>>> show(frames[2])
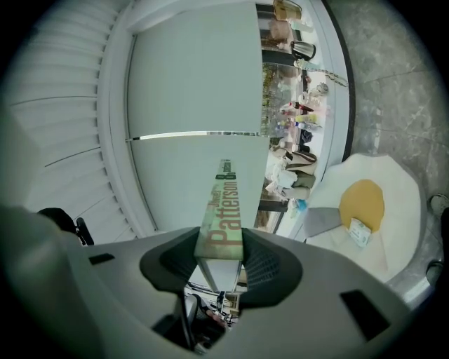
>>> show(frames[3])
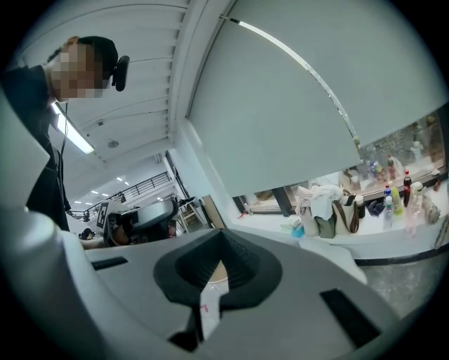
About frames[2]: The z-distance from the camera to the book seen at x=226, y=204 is 12.2 cm.
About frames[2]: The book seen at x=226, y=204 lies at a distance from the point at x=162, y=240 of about 7.6 cm.
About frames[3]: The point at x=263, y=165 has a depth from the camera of 102.4 cm.
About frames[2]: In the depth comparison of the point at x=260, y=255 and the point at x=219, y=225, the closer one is the point at x=260, y=255.
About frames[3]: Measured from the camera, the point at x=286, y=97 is 58.7 cm away.
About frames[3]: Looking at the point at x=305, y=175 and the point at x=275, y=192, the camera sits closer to the point at x=305, y=175.
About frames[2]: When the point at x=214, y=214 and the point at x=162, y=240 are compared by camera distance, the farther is the point at x=214, y=214.
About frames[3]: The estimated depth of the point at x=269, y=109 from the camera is 73.7 cm.
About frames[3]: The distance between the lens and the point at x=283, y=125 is 70.6 cm.
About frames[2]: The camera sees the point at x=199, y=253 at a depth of 8.0 cm.
